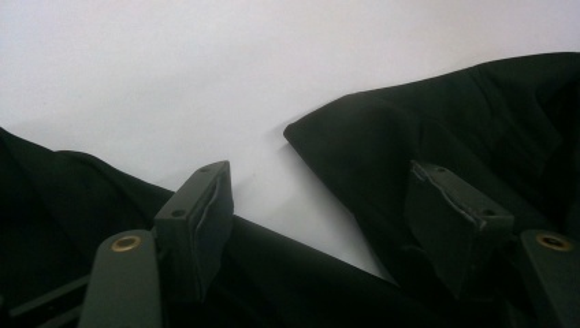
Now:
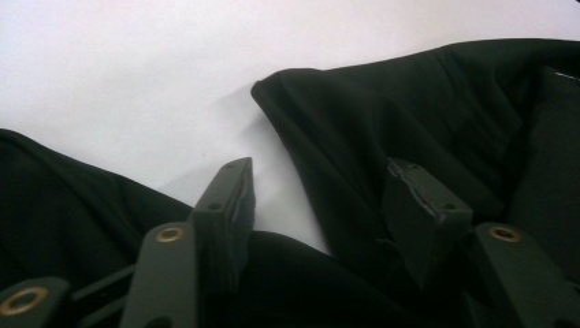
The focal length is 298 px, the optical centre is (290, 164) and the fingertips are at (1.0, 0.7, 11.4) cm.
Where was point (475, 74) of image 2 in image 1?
[512, 92]
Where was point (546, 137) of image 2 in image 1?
out of view
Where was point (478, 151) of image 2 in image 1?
[518, 171]
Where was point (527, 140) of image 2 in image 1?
[571, 161]
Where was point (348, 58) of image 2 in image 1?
[383, 79]
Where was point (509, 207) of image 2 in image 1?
[562, 230]
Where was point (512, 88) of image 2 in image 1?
[550, 107]
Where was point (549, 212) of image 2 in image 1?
out of view
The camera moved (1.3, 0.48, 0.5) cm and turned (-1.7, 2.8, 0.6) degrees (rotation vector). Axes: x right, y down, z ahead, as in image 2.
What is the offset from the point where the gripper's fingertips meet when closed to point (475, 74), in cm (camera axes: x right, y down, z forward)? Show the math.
In image 1: (512, 92)
Lens distortion: small
With the camera's turn undone = (512, 92) rotated by (1.7, -2.8, -0.6) degrees = (491, 83)
Shift in x = 491 - 475 = 16 px
Pixels from centre = 491 - 290 = 201 px
Depth = (focal length * move right - pixels from centre * move ahead) / shift = (298 * 1.3 - 201 * 0.5) / 16 = (387.4 - 100.5) / 16 = 286.9 / 16 = 17.9 cm
Right of the camera = (x - centre x) * depth / focal length = (475 - 290) * 17.9 / 298 = 11.1 cm
Down from the camera = (y - centre y) * depth / focal length = (74 - 164) * 17.9 / 298 = -5.4 cm
Offset = (right, down, depth) - fingertips = (11.1, -5.4, 17.9) - (1.0, 0.7, 11.4) = (10.1, -6.1, 6.5) cm
Between the fingers? no
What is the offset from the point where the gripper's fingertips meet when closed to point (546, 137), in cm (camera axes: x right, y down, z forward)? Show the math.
In image 1: out of view, so can't triangulate
Depth ≈ 16.7 cm
Right of the camera ≈ 14.5 cm
Down from the camera ≈ -1.5 cm
Offset = (right, down, depth) - fingertips = (14.5, -1.5, 16.7) - (1.0, 0.7, 11.4) = (13.5, -2.2, 5.3) cm
Between the fingers? no
